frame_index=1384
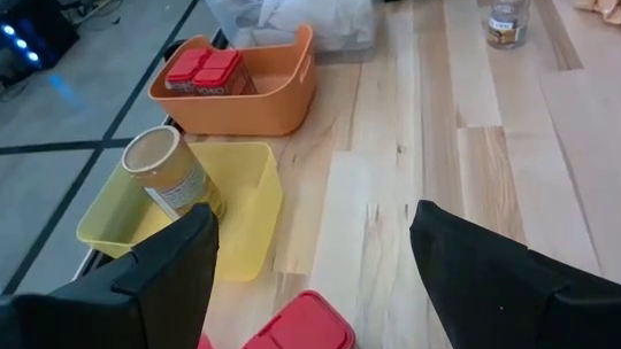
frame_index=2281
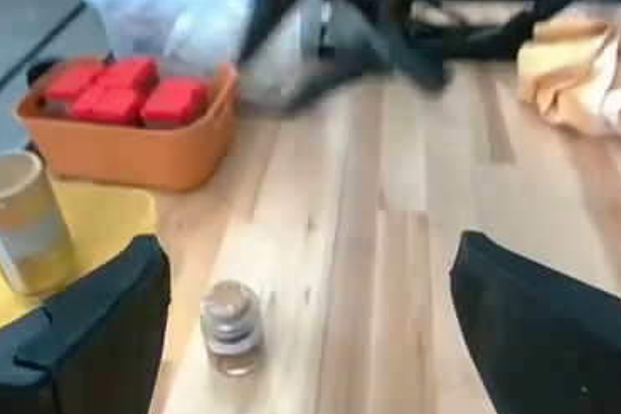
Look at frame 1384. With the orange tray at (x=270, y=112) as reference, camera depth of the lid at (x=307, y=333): closer.
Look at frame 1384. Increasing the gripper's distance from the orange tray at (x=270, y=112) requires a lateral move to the right.
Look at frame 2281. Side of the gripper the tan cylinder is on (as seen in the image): left
